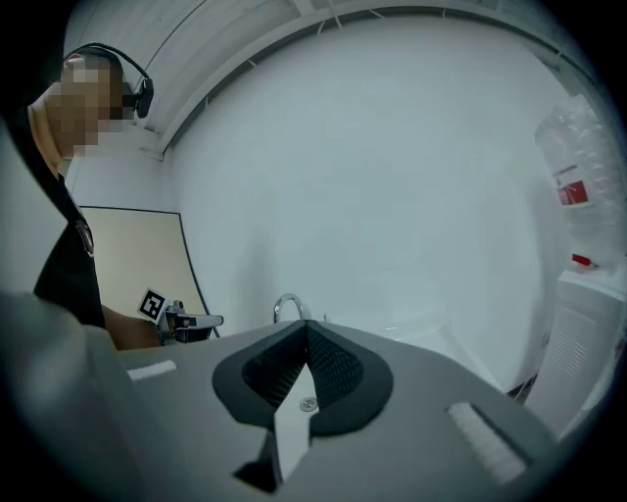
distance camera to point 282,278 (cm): 63.7
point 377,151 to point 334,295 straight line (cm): 57.5
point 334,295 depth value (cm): 55.2
